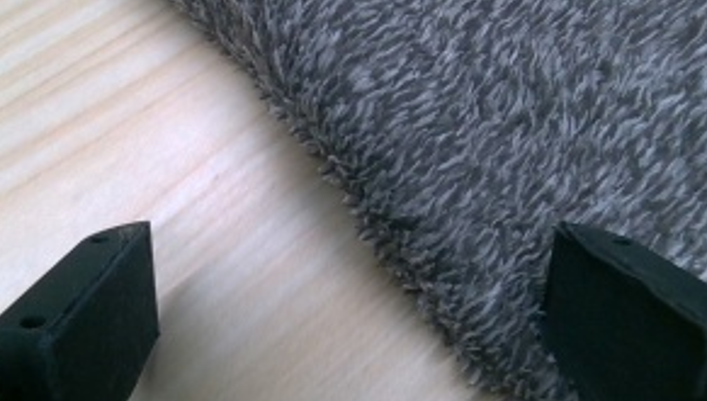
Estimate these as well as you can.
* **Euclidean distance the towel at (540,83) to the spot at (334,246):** 5 cm
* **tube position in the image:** tube not found
